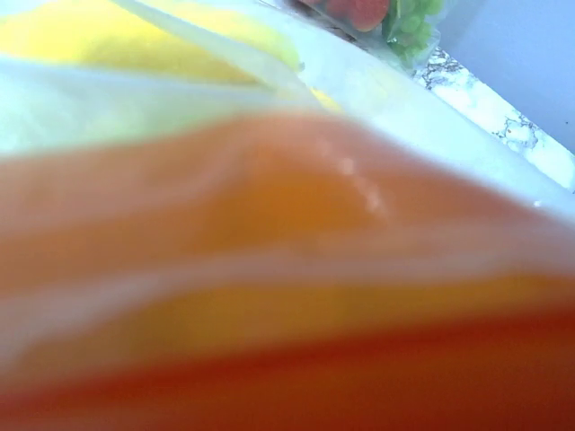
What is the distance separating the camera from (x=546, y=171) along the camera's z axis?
0.37 meters

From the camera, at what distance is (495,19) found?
1.364 ft

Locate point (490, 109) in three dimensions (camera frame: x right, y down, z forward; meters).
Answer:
(0.229, -0.127, 0.399)

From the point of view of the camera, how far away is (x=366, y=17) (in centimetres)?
33.1

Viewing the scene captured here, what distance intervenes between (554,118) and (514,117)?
0.241ft

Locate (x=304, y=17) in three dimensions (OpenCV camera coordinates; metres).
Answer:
(0.013, -0.203, 0.350)

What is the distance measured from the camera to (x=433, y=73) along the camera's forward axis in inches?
15.32

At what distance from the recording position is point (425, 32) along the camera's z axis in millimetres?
334

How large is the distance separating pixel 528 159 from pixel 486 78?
0.14 m

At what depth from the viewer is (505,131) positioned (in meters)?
0.38

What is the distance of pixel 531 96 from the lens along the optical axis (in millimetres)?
439

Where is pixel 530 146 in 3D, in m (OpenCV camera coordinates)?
(0.266, -0.082, 0.387)

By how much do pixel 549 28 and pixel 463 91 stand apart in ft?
0.40

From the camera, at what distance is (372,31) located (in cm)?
33.8

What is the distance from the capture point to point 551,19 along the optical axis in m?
0.39
